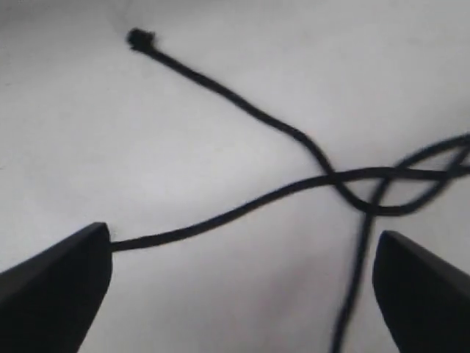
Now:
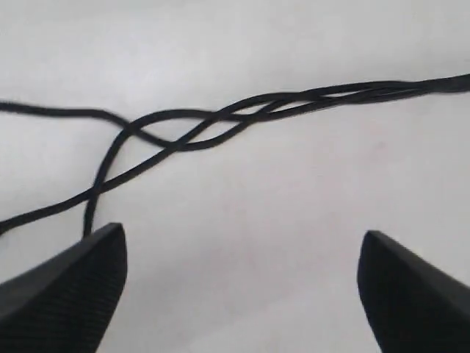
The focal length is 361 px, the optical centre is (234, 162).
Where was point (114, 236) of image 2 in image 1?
on the gripper
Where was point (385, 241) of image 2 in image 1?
on the gripper
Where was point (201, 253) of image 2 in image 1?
hidden
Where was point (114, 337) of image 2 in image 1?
out of view
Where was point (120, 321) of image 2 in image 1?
out of view
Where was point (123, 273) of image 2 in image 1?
on the gripper
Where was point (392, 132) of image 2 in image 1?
out of view
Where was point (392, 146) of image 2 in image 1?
out of view
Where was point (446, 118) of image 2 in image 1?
out of view
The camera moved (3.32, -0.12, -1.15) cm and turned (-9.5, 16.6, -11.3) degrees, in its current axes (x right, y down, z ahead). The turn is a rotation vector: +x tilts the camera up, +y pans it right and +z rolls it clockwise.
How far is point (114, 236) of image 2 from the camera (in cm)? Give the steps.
Same point in image 1: it moves with the camera, so can't triangulate
Depth ≈ 10.8 cm
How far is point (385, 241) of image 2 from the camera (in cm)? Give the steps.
Same point in image 1: it moves with the camera, so can't triangulate
Depth ≈ 10.7 cm
